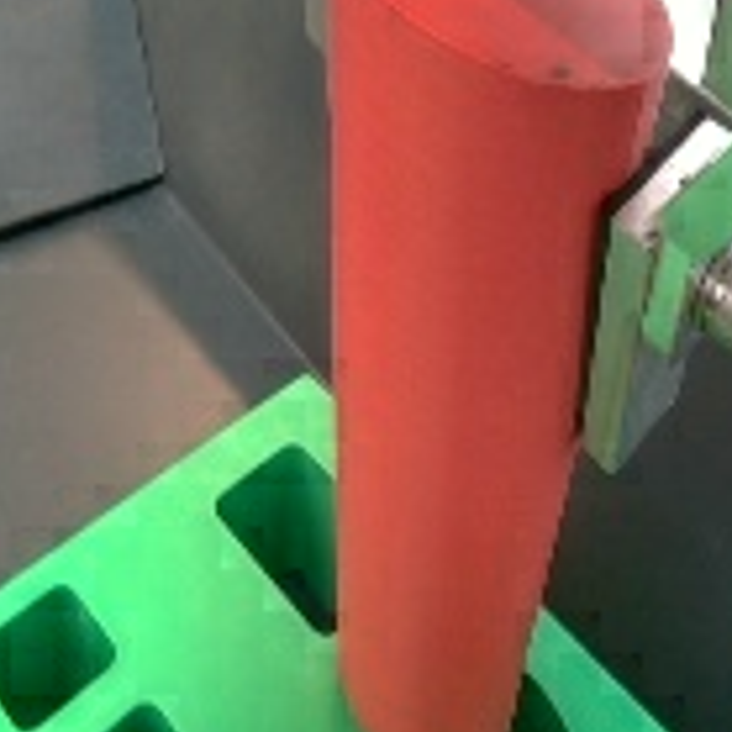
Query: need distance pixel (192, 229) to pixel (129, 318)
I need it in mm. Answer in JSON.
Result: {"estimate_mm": 60}
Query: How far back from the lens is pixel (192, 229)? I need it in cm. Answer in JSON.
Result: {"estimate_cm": 42.3}
